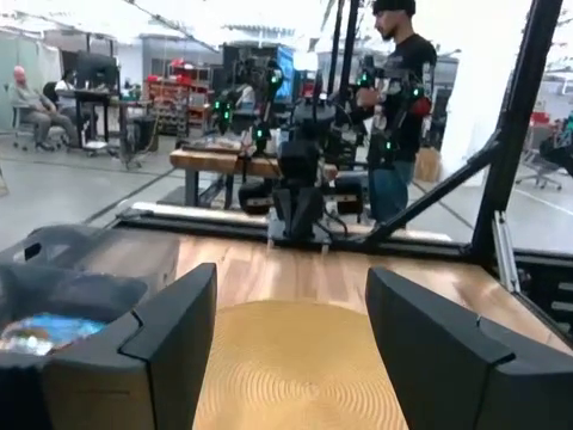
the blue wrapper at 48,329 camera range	37.2 centimeters
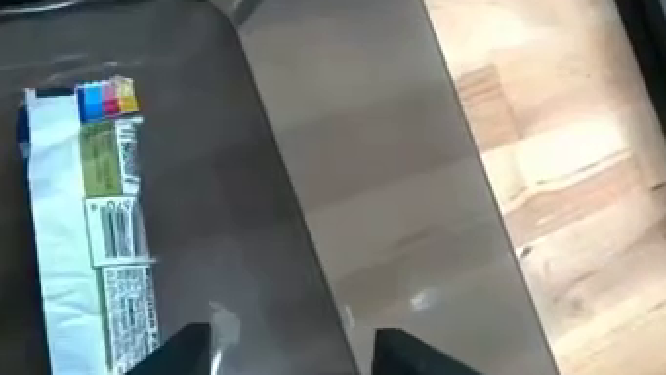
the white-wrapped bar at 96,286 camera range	16.7 centimeters
